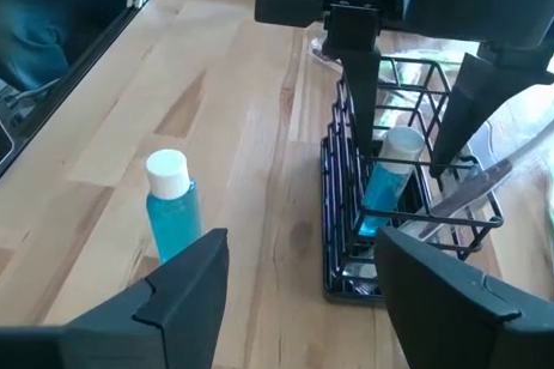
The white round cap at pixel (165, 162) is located 13.0 centimeters from the end effector's fingertips.
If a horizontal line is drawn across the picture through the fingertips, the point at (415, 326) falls below it.
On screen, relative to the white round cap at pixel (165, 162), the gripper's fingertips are lower.
